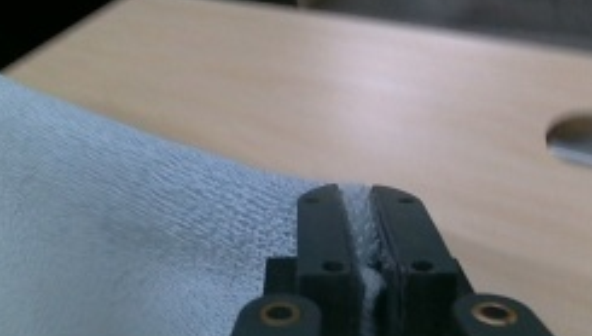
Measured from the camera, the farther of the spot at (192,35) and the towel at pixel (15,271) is the spot at (192,35).
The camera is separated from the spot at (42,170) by 21.6 cm.
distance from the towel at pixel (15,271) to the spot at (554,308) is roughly 23.5 cm
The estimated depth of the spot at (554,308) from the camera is 22.9 cm.
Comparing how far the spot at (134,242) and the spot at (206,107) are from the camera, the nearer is the spot at (134,242).
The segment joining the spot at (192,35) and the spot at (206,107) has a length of 13.9 cm.
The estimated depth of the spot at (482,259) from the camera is 25.8 cm.
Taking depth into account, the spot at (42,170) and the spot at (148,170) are 5.8 cm apart.
